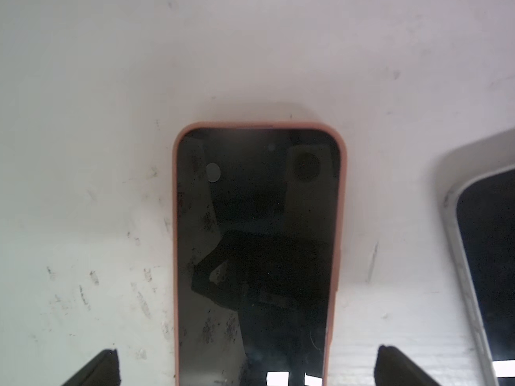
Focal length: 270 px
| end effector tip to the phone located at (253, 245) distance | 4.3 cm |
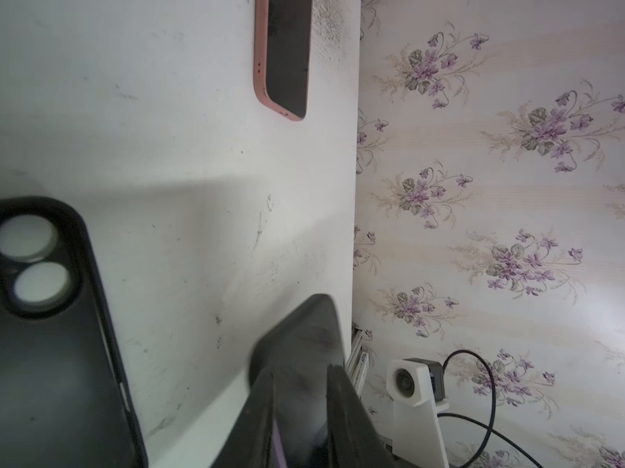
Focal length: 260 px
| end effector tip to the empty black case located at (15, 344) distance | 10.5 cm |
